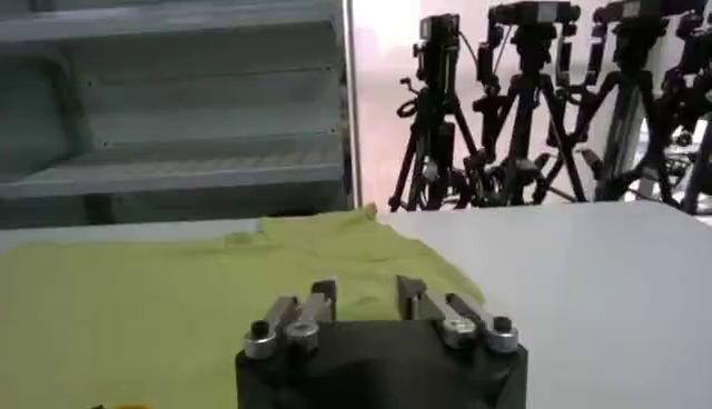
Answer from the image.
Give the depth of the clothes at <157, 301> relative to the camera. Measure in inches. 13.0 inches
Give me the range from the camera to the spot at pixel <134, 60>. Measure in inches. 45.5 inches
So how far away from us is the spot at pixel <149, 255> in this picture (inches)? 16.1 inches
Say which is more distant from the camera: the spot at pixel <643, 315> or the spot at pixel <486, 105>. the spot at pixel <486, 105>
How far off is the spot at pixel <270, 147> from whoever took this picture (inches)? 43.4 inches
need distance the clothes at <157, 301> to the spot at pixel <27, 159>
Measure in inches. 42.4 inches
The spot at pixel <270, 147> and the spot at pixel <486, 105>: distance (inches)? 24.4 inches
